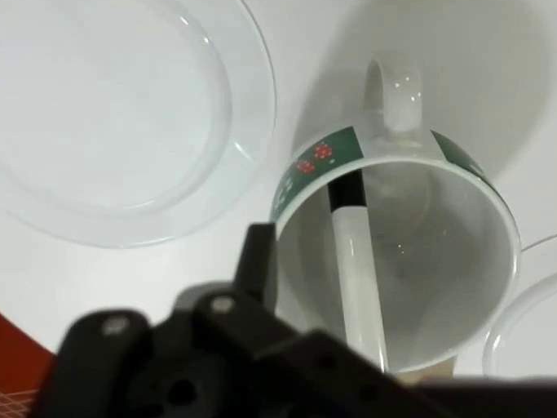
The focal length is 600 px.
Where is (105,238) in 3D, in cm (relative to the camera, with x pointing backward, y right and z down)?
(-37.2, -10.4, 1.8)

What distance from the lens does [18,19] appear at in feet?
1.026

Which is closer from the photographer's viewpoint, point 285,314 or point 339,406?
point 339,406

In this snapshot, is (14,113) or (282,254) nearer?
(282,254)

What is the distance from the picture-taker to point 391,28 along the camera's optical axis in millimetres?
312

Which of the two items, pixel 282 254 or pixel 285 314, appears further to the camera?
pixel 282 254

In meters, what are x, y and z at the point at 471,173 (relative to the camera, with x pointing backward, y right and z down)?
(-0.253, 0.084, -0.015)

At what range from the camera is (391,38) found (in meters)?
0.314

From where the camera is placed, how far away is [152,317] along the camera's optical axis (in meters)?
0.403

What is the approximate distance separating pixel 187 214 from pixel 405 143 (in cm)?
15.6

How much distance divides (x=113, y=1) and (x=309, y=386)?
27.1 cm

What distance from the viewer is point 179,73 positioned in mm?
323

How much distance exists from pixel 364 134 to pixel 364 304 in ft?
0.272

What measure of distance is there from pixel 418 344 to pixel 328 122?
0.428ft

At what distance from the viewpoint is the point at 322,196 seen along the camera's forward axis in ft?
1.155

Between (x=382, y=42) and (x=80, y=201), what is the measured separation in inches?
7.74

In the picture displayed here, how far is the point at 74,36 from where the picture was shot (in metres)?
0.316

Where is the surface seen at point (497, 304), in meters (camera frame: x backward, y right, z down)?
(-0.286, 0.106, 0.046)

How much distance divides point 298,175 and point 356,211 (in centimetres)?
4.5

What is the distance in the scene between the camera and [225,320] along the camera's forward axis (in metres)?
0.112

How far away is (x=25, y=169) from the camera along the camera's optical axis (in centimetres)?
35.2

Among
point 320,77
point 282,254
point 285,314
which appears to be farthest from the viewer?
point 320,77

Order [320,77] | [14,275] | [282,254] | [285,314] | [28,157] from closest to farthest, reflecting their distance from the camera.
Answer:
[285,314] → [282,254] → [320,77] → [28,157] → [14,275]
